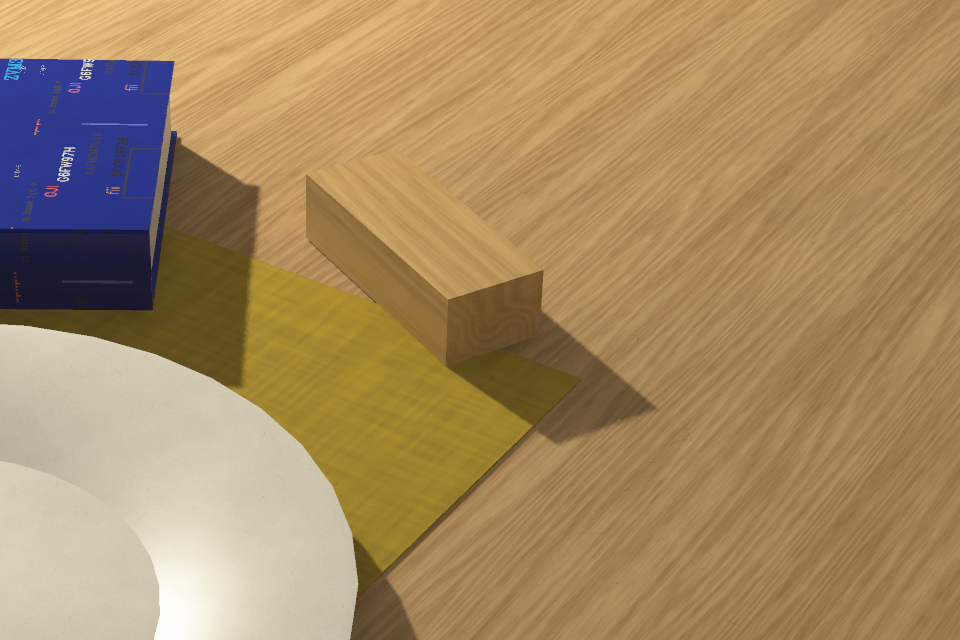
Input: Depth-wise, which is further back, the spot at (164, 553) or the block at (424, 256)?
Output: block at (424, 256)
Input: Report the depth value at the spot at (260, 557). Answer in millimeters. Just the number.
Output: 615
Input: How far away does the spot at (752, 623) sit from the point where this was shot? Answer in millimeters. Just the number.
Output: 619
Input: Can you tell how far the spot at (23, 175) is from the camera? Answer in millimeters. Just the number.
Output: 744
